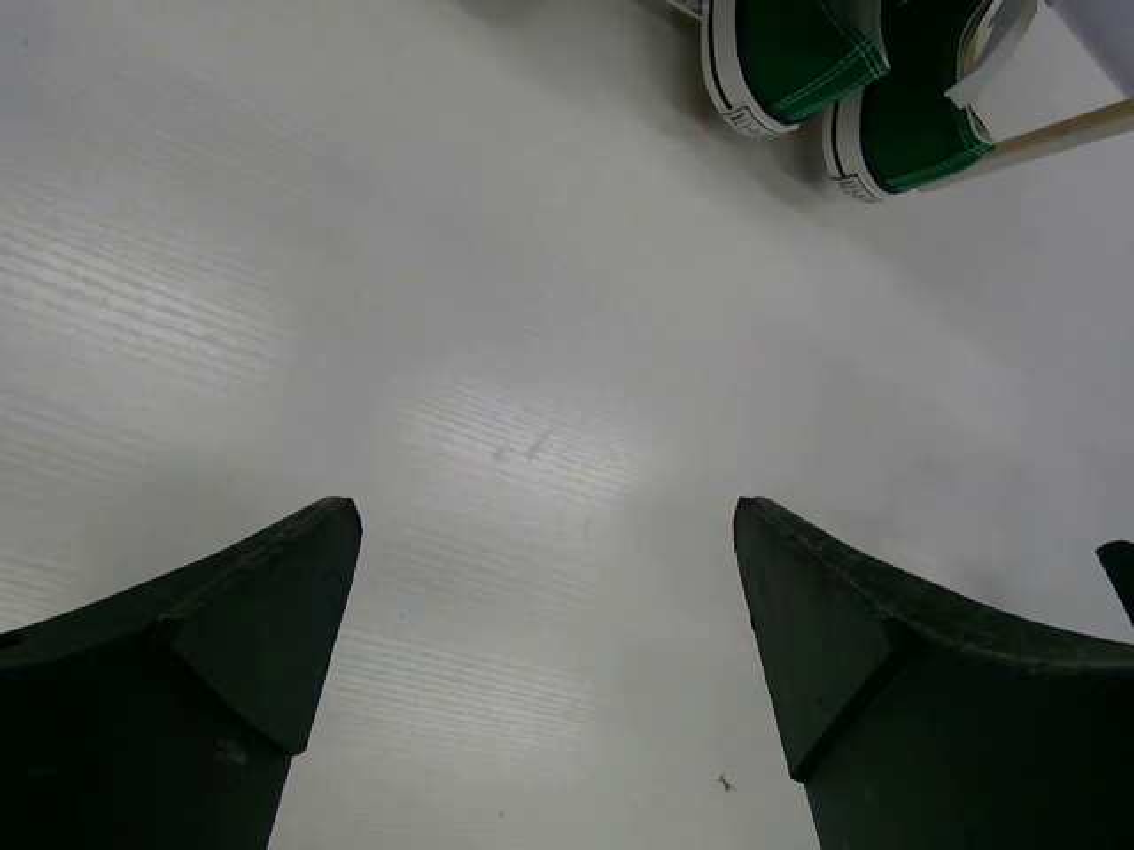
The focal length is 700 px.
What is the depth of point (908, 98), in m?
0.341
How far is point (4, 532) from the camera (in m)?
0.237
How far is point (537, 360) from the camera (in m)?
0.334
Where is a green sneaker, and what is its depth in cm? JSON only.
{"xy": [782, 61], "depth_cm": 31.2}
